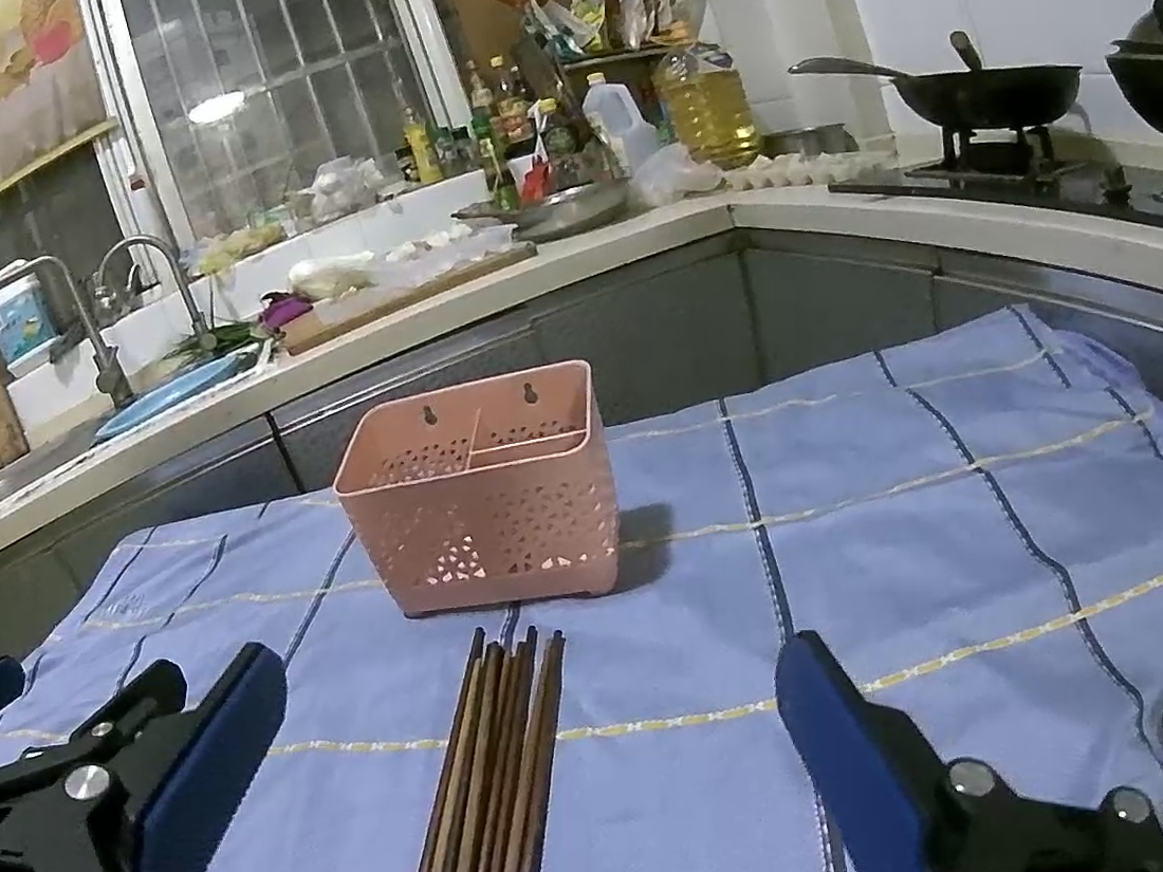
The true width of the pink perforated utensil basket at [477, 492] is 0.162 metres.
The actual distance between the blue checked cloth at [1011, 544] and the pink perforated utensil basket at [477, 492] is close to 0.324 metres.
